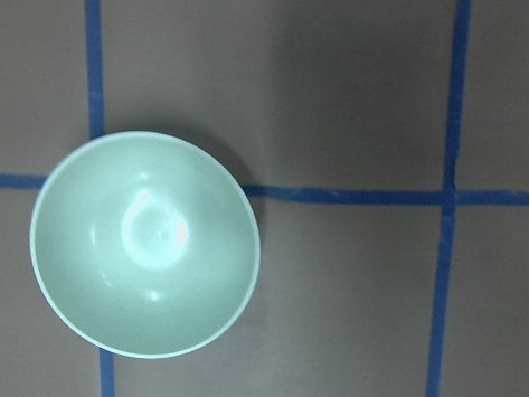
Give me the depth of the green bowl at pixel [145, 232]. Use cm. Tell me briefly.

I'd say 35.2cm.

To pick up the green bowl at pixel [145, 232], how wide is it across in cm? Tell me briefly.

roughly 13.2cm

